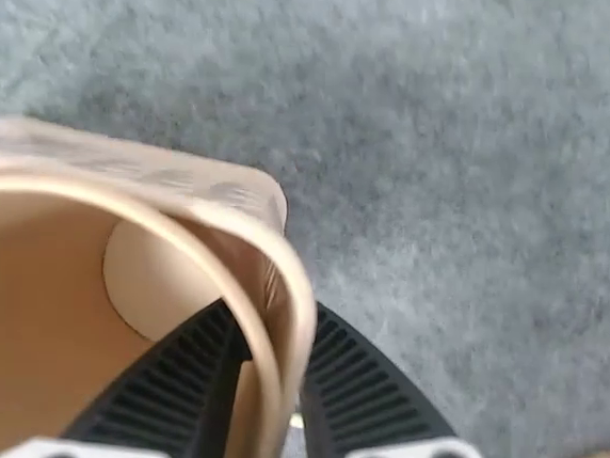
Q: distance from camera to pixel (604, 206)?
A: 241 mm.
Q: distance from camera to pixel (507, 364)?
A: 245 mm.
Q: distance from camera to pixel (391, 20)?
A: 233 mm.
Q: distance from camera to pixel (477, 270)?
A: 242 mm.
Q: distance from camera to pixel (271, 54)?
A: 233 mm.
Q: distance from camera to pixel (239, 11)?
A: 231 mm.
